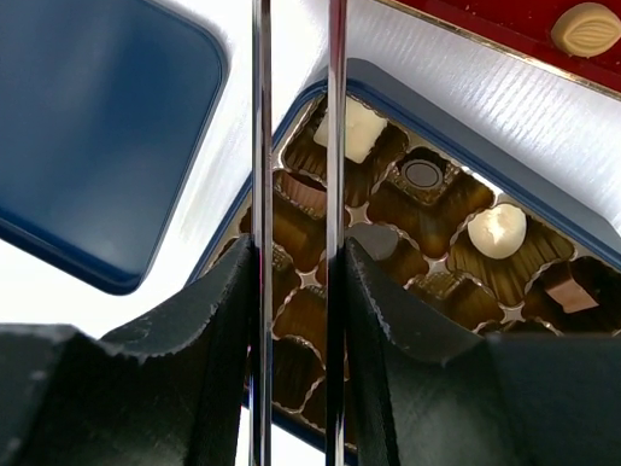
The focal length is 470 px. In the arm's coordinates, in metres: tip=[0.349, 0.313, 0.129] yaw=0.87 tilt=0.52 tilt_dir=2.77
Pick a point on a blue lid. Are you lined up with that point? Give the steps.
Blue lid: at (68, 93)
Spot straight below the gripper: (329, 167)
Gap right in the image ≈ -0.155 m
Gap up in the image ≈ 0.021 m
Image right, in the arm's axes = (cos(yaw), sin(yaw)) = (cos(0.87), sin(0.87)) = (0.645, 0.764)
Image up, in the arm's axes = (-sin(yaw), cos(yaw)) = (-0.764, 0.645)
Move = gap right × image right + gap up × image up = -0.155 × (0.645, 0.764) + 0.021 × (-0.764, 0.645) = (-0.116, -0.105) m
Goal = tip + move = (0.349, 0.313) + (-0.116, -0.105) = (0.233, 0.208) m
Length of the move = √((-0.116)² + (-0.105)²) = 0.156 m
Lined up (within 0.02 m)? 0.156 ≥ 0.02, so no
